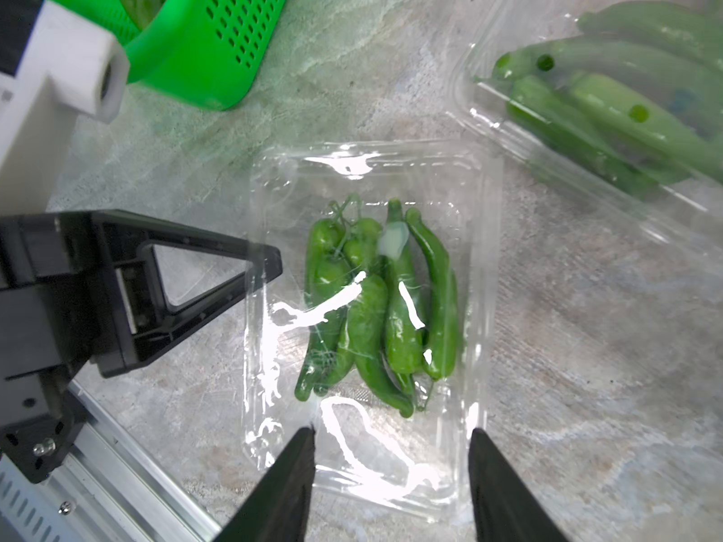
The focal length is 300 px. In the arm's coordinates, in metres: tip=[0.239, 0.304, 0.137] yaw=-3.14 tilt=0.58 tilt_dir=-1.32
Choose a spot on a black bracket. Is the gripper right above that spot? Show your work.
Black bracket: at (76, 303)
Spot straight below the gripper: (423, 374)
Error right in the image ≈ -0.123 m
Error up in the image ≈ 0.039 m
Image right, in the arm's axes = (cos(yaw), sin(yaw)) = (cos(-3.14), sin(-3.14)) = (-1.000, -0.002)
Image up, in the arm's axes = (-sin(yaw), cos(yaw)) = (0.002, -1.000)
Move = error right × image right + error up × image up = -0.123 × (-1.000, -0.002) + 0.039 × (0.002, -1.000) = (0.123, -0.039) m
New position = tip + move = (0.239, 0.304) + (0.123, -0.039) = (0.362, 0.265) m
Distance to move = √(0.123² + (-0.039)²) = 0.129 m
Lined up (within 0.02 m)? 0.129 ≥ 0.02, so no
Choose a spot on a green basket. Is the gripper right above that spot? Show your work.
Green basket: at (196, 53)
Spot straight below the gripper: (423, 374)
Error right in the image ≈ -0.135 m
Error up in the image ≈ 0.181 m
Image right, in the arm's axes = (cos(yaw), sin(yaw)) = (cos(-3.14), sin(-3.14)) = (-1.000, -0.002)
Image up, in the arm's axes = (-sin(yaw), cos(yaw)) = (0.002, -1.000)
Move = error right × image right + error up × image up = -0.135 × (-1.000, -0.002) + 0.181 × (0.002, -1.000) = (0.135, -0.181) m
New position = tip + move = (0.239, 0.304) + (0.135, -0.181) = (0.374, 0.123) m
Distance to move = √(0.135² + (-0.181)²) = 0.226 m
Lined up (within 0.02 m)? 0.226 ≥ 0.02, so no
